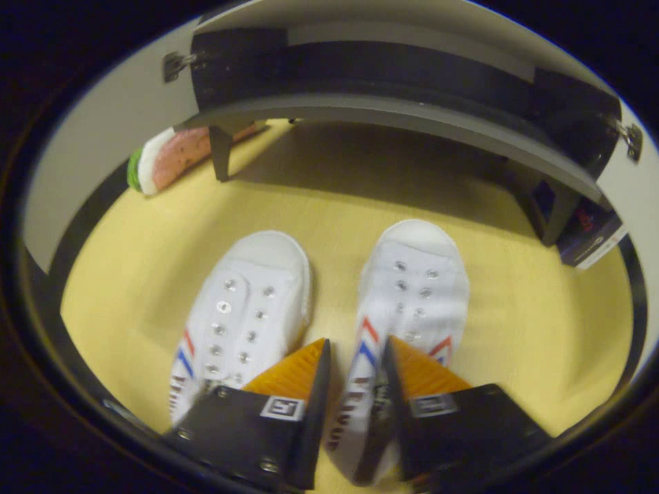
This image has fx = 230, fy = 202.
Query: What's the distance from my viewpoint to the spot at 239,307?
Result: 131 mm
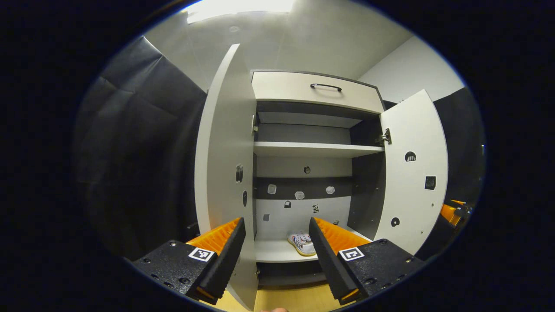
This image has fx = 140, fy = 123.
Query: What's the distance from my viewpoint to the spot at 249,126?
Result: 315 mm
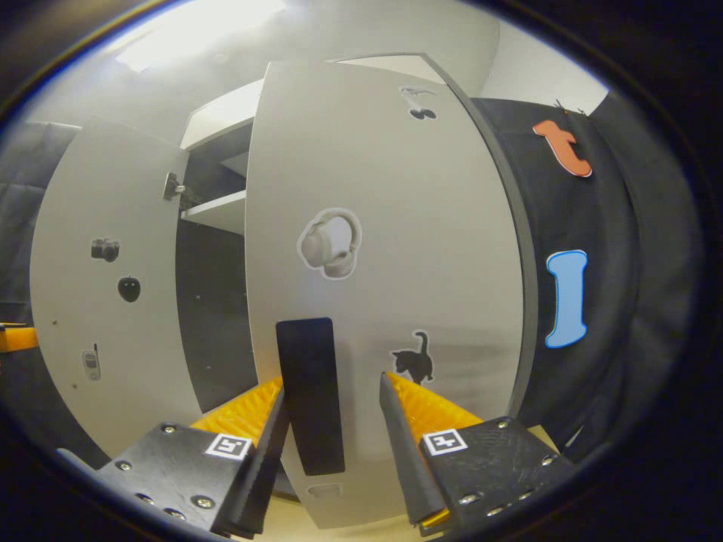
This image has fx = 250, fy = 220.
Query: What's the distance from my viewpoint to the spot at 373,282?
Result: 184 mm
